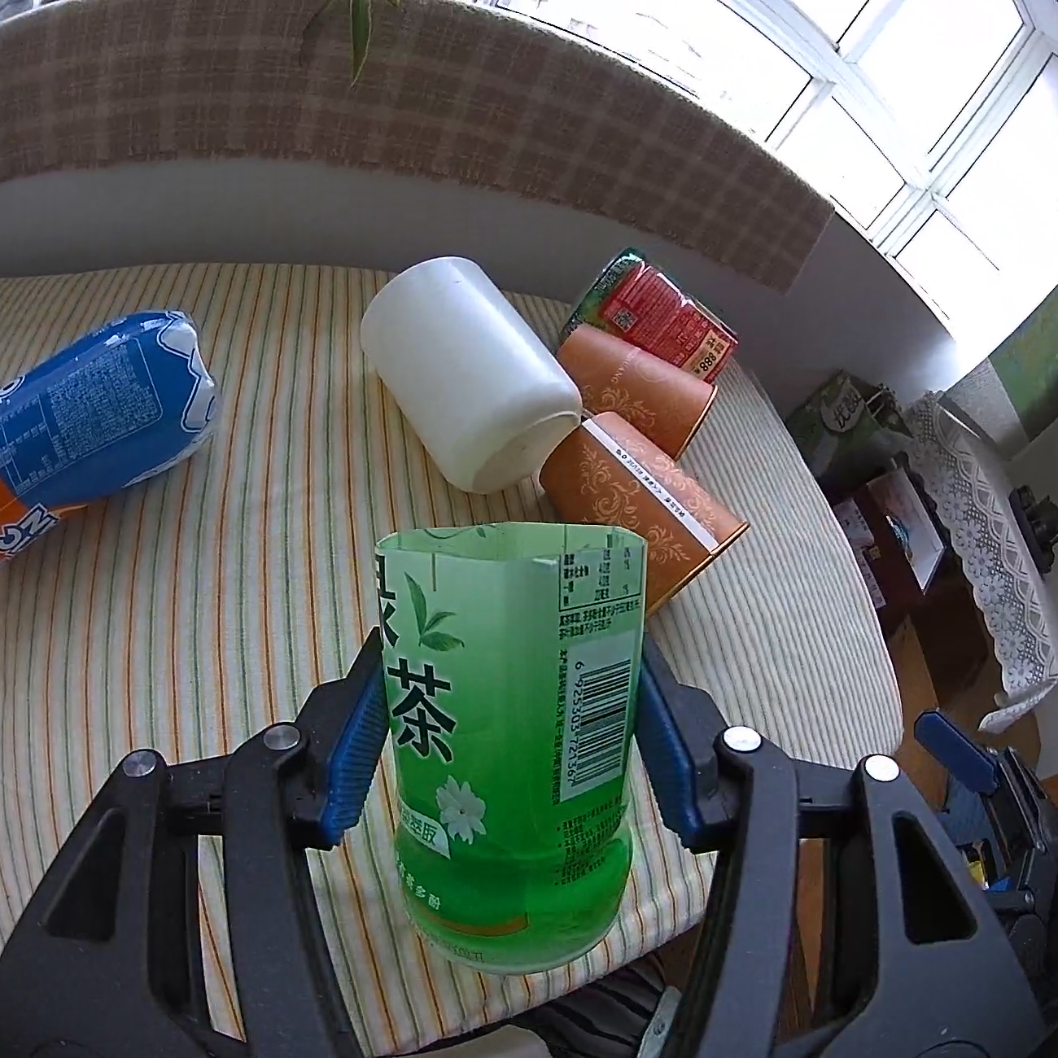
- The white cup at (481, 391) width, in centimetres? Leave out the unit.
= 6.7
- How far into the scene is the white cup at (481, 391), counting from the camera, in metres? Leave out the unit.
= 0.192
